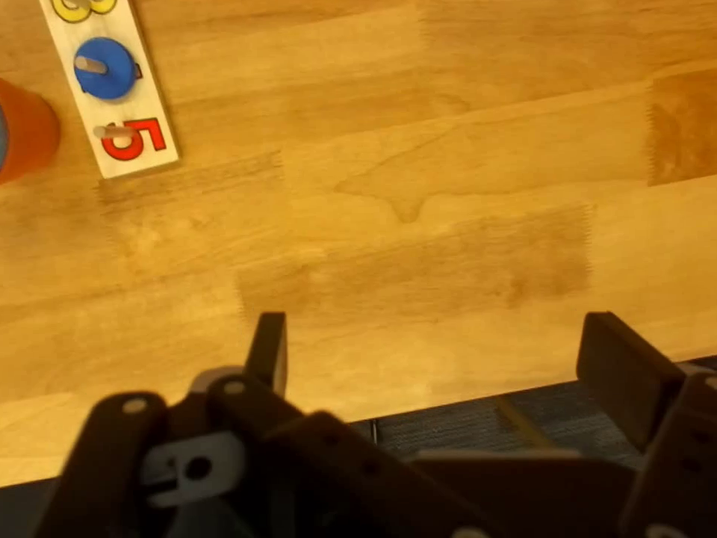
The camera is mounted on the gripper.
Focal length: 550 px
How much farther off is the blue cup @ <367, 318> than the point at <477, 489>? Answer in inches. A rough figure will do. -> blue cup not found
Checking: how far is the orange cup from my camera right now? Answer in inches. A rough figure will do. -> 13
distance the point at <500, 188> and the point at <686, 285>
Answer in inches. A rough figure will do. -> 7
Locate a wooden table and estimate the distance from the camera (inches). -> <420, 261>, 16 in
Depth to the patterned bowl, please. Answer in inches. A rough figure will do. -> patterned bowl not visible
